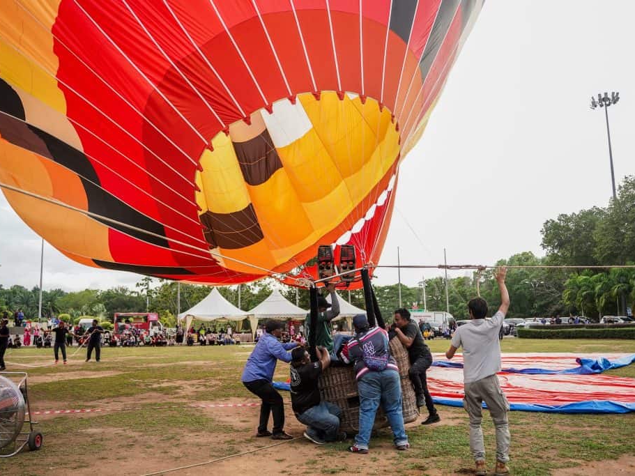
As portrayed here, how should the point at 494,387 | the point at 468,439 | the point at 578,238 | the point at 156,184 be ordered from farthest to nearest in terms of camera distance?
1. the point at 578,238
2. the point at 156,184
3. the point at 468,439
4. the point at 494,387

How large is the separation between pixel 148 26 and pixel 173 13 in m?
0.31

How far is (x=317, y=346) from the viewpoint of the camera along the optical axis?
552 cm

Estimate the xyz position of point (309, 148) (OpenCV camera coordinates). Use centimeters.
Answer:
(-12, -139, 843)

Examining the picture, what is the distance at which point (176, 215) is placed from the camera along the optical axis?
809 centimetres

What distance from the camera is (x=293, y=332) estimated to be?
72.4 feet

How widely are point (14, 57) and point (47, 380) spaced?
20.1 ft

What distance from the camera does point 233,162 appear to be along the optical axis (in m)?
8.72

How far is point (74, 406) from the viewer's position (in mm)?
7002

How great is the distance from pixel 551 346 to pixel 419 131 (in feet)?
40.9

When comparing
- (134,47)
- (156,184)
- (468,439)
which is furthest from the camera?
(156,184)

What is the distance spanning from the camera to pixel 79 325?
104 feet

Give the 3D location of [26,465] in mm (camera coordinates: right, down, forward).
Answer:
(-2247, 1757, 4150)

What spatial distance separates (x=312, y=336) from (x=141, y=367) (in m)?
8.87

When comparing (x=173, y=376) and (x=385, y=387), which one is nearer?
(x=385, y=387)

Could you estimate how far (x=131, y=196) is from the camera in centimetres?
794

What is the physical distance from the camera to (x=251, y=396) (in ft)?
25.4

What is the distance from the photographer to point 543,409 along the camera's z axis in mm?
5996

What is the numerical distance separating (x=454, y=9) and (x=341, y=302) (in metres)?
21.8

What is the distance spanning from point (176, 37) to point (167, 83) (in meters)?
0.58

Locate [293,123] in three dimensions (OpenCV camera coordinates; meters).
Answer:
(-0.35, -1.68, 8.02)

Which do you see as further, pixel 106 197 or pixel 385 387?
pixel 106 197

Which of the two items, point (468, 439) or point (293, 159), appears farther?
point (293, 159)
